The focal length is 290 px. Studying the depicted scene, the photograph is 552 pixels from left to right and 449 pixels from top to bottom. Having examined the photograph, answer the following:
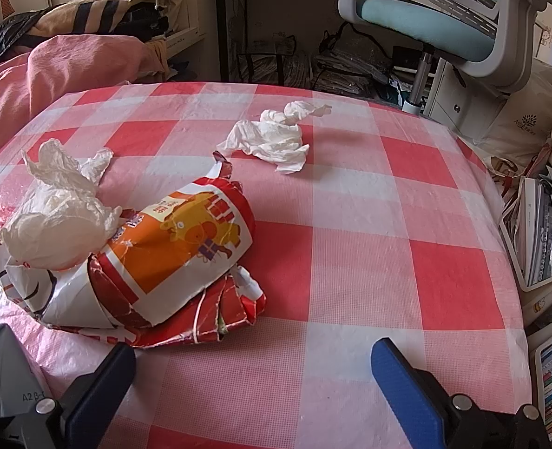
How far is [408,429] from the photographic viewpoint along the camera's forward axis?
66mm

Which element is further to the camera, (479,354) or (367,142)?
(367,142)

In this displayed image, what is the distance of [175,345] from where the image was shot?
0.105 meters

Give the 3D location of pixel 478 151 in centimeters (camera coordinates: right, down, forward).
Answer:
(54.5, -21.6, 61.4)

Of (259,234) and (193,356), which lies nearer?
(193,356)

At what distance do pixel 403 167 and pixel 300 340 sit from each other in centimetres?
15.0

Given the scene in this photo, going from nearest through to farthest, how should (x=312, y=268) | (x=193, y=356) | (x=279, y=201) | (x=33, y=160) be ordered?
(x=193, y=356), (x=312, y=268), (x=279, y=201), (x=33, y=160)

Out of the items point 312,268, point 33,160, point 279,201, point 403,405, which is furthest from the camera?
point 33,160

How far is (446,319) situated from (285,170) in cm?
12.5

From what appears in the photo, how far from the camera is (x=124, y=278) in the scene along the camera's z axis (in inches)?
3.96

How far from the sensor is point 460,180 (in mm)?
192

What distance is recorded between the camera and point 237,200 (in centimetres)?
13.0

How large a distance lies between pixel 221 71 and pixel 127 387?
3.945ft

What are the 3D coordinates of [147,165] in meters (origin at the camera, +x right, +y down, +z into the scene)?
(-0.088, -0.043, 0.182)

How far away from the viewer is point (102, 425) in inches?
2.40

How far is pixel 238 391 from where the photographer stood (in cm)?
9.4

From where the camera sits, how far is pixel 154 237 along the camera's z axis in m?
0.112

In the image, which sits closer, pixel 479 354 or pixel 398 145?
pixel 479 354

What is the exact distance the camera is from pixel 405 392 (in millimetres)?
73

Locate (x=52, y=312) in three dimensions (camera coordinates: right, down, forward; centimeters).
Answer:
(-8.9, 3.2, 8.4)

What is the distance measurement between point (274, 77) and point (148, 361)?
1249 mm

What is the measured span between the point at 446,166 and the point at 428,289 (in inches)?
4.94

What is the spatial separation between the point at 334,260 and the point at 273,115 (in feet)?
0.371
